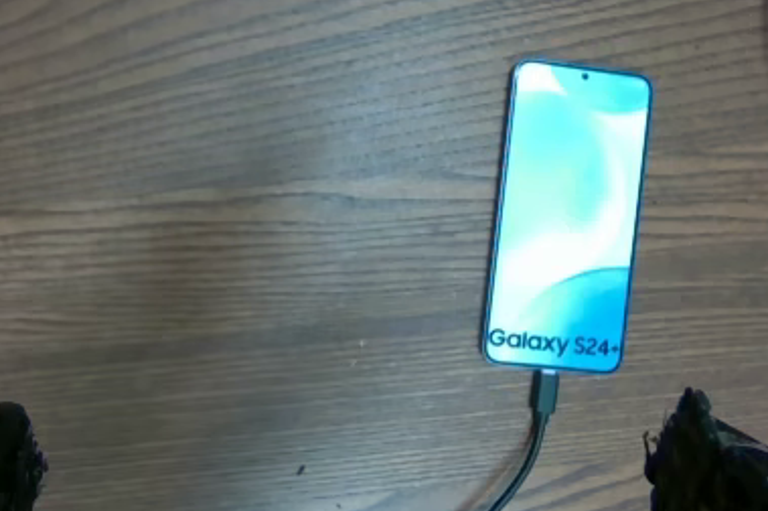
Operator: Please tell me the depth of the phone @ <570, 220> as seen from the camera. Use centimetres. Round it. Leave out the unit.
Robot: 34
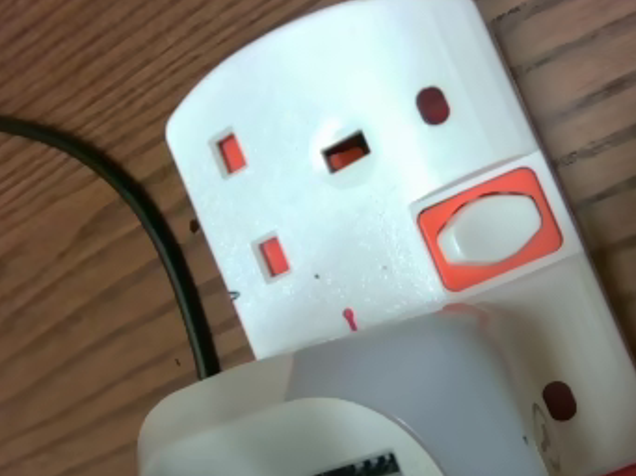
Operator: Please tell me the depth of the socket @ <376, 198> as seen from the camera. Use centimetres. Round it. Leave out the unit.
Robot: 11
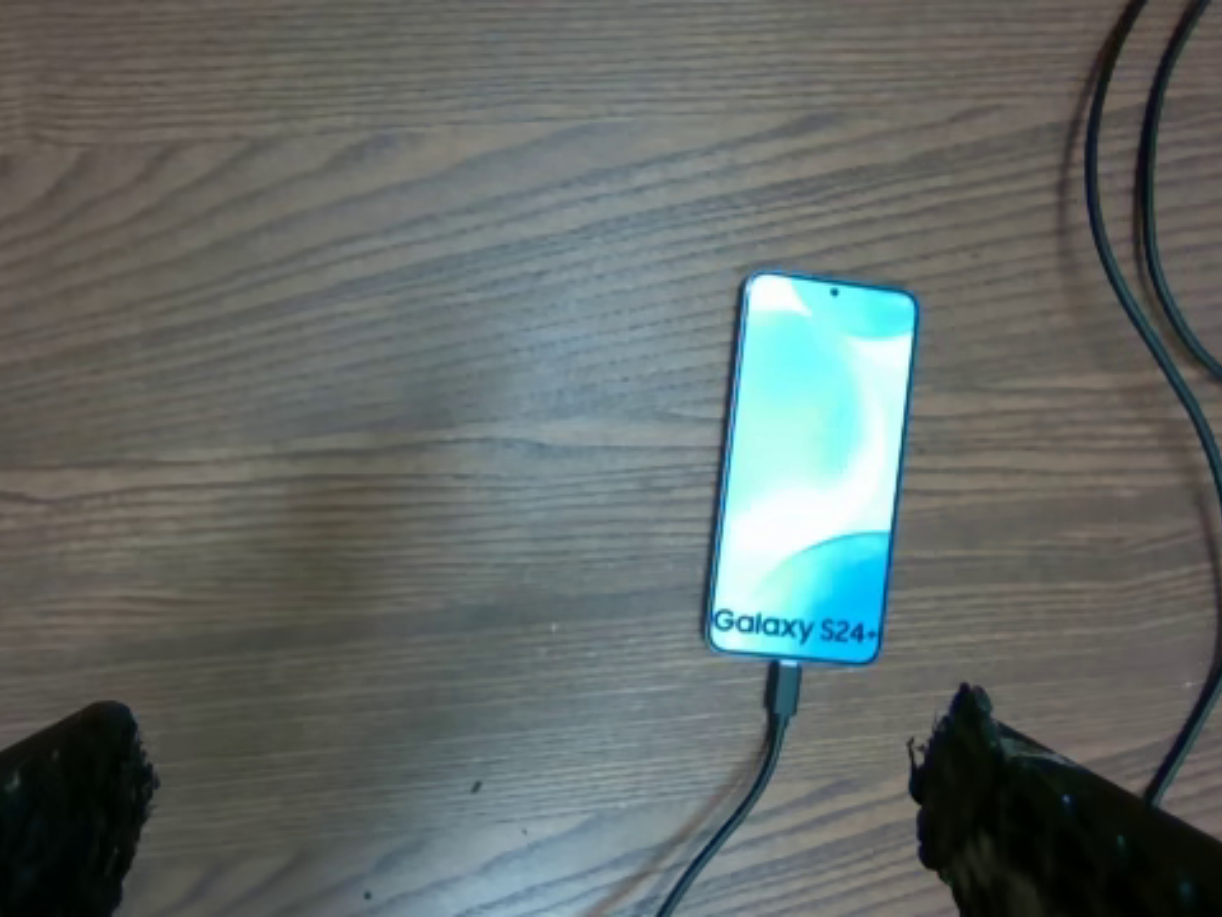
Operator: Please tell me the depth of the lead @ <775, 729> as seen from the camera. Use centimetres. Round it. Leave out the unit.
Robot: 34
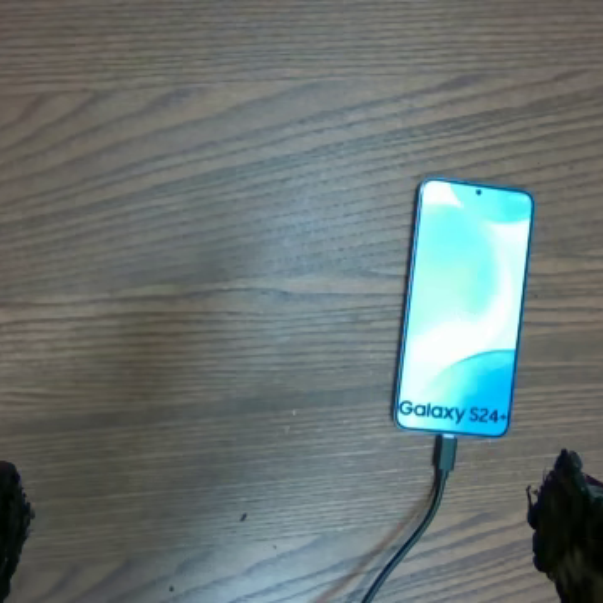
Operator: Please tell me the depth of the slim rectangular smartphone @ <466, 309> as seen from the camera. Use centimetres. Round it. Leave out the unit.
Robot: 34
